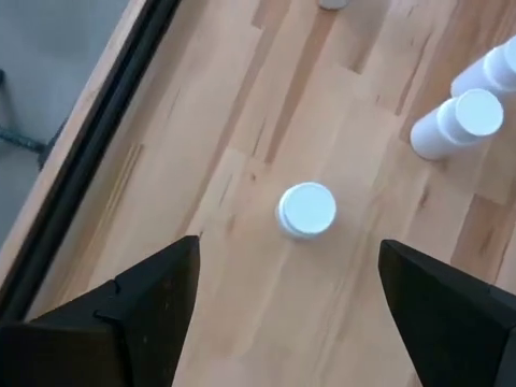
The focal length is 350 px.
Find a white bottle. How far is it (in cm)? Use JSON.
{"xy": [515, 63], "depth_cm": 25.3}
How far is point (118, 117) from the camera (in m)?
0.309
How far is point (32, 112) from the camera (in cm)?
117.7
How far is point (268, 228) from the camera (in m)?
0.303
